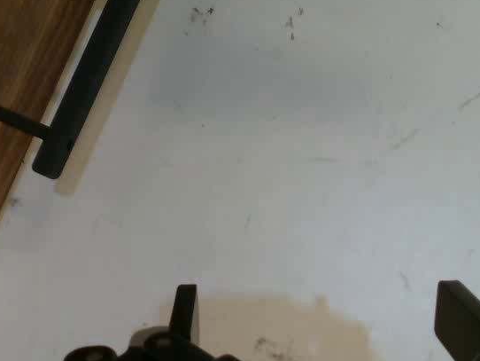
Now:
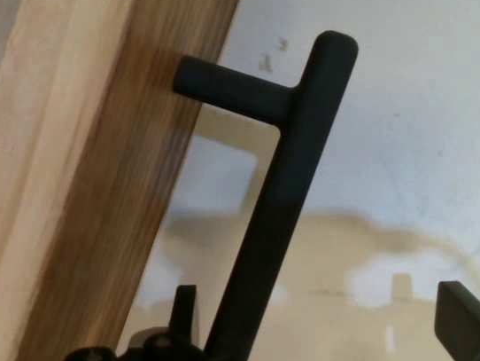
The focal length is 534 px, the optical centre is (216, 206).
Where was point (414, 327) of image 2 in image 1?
[372, 176]
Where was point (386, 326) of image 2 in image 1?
[355, 175]
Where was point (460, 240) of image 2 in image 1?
[402, 126]
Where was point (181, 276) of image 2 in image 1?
[231, 144]
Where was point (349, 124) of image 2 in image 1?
[340, 57]
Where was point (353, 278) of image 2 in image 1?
[337, 147]
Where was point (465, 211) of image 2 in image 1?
[406, 109]
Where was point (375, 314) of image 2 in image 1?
[349, 168]
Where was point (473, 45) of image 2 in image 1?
[416, 14]
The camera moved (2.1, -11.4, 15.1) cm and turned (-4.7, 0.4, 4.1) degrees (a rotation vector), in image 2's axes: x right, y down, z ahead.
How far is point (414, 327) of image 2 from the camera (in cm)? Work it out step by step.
Match in image 1: (372, 176)
Lens distortion: small
Corrected for the turn = (372, 176) rotated by (4.7, -0.4, -4.1) degrees = (365, 121)
Shift in y = 121 - 327 = -206 px
Pixels from centre = 121 - 206 = -85 px
Depth = (focal length * move down - pixels from centre * move ahead) / shift = (534 * (-11.4) - (-85) * 15.1) / (-206) = (-6087.6 - (-1283.5)) / (-206) = -4804.1 / (-206) = 23.3 cm
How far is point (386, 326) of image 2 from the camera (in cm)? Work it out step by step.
Match in image 1: (355, 175)
Lens distortion: small
Corrected for the turn = (355, 175) rotated by (4.7, -0.4, -4.1) degrees = (348, 121)
Shift in y = 121 - 326 = -205 px
Pixels from centre = 121 - 206 = -85 px
Depth = (focal length * move down - pixels from centre * move ahead) / shift = (534 * (-11.4) - (-85) * 15.1) / (-205) = (-6087.6 - (-1283.5)) / (-205) = -4804.1 / (-205) = 23.4 cm
